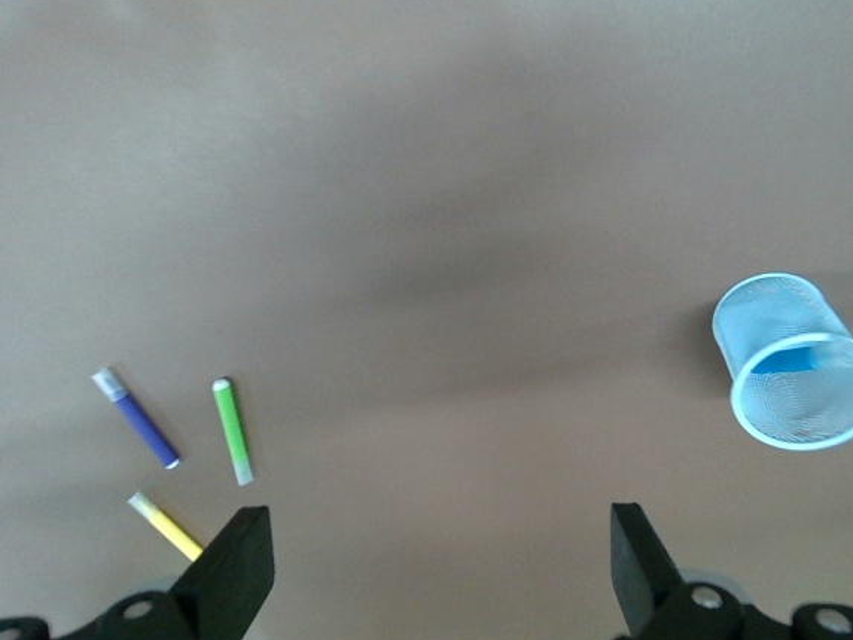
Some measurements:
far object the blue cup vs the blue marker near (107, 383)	The blue marker.
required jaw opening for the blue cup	8.7 centimeters.
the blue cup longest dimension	12.9 centimeters.
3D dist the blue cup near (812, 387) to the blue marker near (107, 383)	66.7 centimeters.
